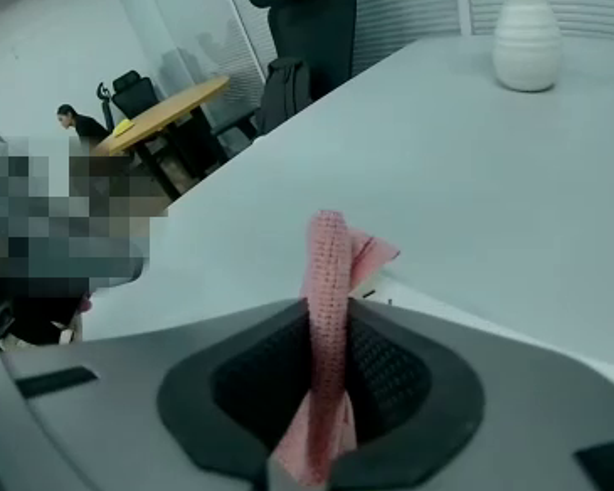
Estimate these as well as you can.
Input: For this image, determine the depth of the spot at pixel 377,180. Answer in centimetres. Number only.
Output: 23.9
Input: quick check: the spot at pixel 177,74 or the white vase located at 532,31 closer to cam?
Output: white vase located at 532,31
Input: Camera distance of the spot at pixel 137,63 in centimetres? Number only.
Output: 226.3
